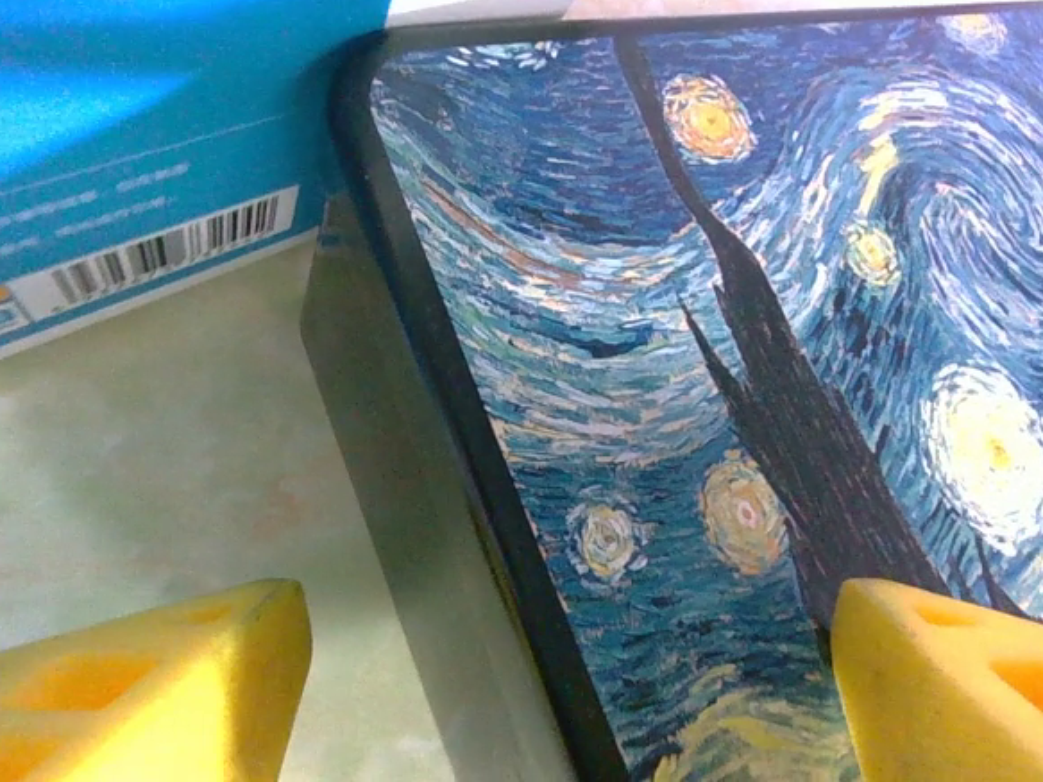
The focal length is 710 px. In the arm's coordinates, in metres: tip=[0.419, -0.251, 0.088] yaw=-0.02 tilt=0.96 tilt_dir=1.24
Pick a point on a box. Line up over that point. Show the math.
Box: pixel (163, 56)
Spot straight below the gripper: (568, 571)
Error right in the picture ≈ -0.059 m
Error up in the picture ≈ 0.053 m
Picture right, in the arm's axes = (cos(yaw), sin(yaw)) = (cos(-0.02), sin(-0.02)) = (1.000, -0.020)
Picture up, in the arm's axes = (-sin(yaw), cos(yaw)) = (0.020, 1.000)
Move = error right × picture right + error up × picture up = -0.059 × (1.000, -0.020) + 0.053 × (0.020, 1.000) = (-0.058, 0.054) m
Target = tip + move = (0.419, -0.251) + (-0.058, 0.054) = (0.361, -0.197) m
Length of the move = √((-0.058)² + 0.054²) = 0.079 m
Already lined up (within 0.02 m)? 0.079 ≥ 0.02, so no
